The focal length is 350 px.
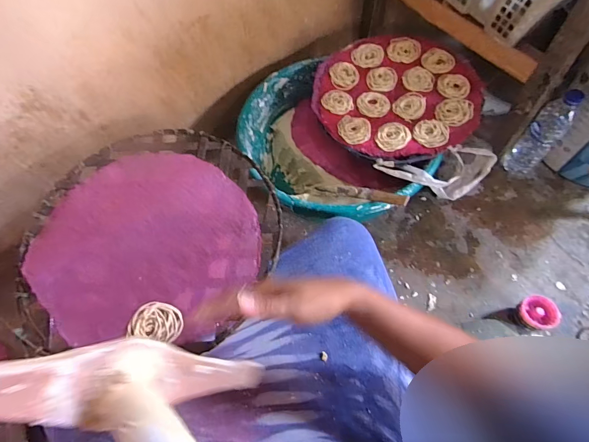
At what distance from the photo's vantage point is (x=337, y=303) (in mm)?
343

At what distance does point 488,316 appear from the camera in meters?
0.703

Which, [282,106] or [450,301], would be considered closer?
[450,301]

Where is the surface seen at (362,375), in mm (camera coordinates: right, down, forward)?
(94, 216, 489)

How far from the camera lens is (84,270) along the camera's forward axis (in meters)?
0.523

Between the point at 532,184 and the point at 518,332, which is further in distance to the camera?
the point at 532,184

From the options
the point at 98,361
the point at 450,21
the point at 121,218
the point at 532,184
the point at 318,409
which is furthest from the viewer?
the point at 532,184

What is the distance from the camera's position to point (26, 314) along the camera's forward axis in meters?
0.497

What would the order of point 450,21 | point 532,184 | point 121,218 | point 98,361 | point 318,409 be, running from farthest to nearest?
point 532,184, point 450,21, point 121,218, point 318,409, point 98,361

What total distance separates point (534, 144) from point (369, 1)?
21.28 inches

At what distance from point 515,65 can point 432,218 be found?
1.147 feet

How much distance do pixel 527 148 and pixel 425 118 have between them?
289 mm

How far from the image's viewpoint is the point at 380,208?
2.154ft

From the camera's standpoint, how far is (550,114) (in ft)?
2.418

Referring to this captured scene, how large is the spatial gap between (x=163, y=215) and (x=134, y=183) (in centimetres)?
8.4

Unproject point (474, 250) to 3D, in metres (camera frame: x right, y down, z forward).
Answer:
(0.400, 0.066, 0.786)

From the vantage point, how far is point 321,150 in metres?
0.807

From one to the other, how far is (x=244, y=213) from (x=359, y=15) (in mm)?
724

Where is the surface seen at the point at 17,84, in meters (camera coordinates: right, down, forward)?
(-0.459, -0.226, 0.583)

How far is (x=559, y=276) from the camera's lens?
746 mm

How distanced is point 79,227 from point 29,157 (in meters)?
0.244

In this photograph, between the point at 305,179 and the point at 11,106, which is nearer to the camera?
the point at 11,106

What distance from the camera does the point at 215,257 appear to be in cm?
53.2
